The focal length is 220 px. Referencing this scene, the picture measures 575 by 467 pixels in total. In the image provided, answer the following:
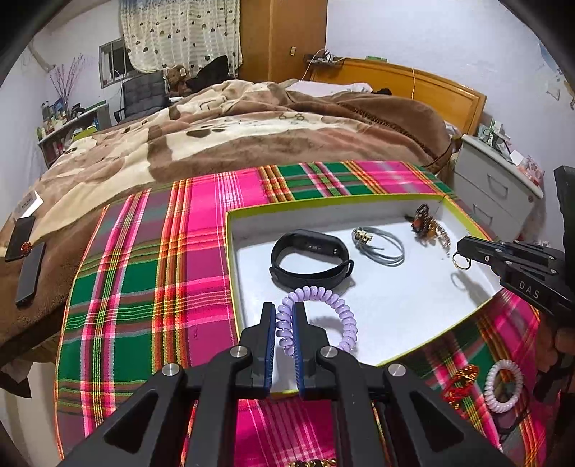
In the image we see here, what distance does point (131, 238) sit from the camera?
0.679 ft

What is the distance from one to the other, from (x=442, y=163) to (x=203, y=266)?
32.76 inches

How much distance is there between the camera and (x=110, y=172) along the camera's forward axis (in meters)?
0.435

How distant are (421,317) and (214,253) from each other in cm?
19.3

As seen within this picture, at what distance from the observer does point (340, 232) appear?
0.220 meters

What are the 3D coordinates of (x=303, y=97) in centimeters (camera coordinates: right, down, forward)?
(10.3, -88.3, 104.9)

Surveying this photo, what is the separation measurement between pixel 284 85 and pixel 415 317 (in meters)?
1.912

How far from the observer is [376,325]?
0.151 metres

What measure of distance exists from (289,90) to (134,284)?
1.678 m

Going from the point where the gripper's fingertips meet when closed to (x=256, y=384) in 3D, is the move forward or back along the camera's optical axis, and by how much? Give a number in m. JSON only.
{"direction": "back", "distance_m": 0.066}

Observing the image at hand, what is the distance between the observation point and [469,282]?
0.586 ft

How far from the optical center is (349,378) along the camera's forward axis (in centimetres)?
6.1

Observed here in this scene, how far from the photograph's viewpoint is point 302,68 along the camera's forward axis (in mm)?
1438

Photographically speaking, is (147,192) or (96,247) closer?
(96,247)

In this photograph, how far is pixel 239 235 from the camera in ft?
0.665

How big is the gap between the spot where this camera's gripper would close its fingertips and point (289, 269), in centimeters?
6.0

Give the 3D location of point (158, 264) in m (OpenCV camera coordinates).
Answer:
(-0.120, 0.013, 0.185)

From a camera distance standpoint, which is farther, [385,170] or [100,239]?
[385,170]

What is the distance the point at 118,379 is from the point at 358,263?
0.733 ft

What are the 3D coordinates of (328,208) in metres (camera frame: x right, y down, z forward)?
(0.043, -0.042, 0.214)

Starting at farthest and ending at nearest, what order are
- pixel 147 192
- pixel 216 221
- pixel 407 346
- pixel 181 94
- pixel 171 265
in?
pixel 181 94 > pixel 147 192 > pixel 216 221 > pixel 171 265 > pixel 407 346

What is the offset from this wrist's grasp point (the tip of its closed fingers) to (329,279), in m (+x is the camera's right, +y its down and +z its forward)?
(0.034, -0.013, 0.033)

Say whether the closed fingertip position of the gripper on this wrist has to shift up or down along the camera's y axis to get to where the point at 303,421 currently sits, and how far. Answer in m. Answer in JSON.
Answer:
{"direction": "down", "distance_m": 0.069}

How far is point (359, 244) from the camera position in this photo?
0.202 m

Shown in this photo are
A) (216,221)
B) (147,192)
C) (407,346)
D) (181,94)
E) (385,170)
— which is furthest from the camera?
(181,94)

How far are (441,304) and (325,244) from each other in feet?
0.411

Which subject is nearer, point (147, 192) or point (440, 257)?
point (440, 257)
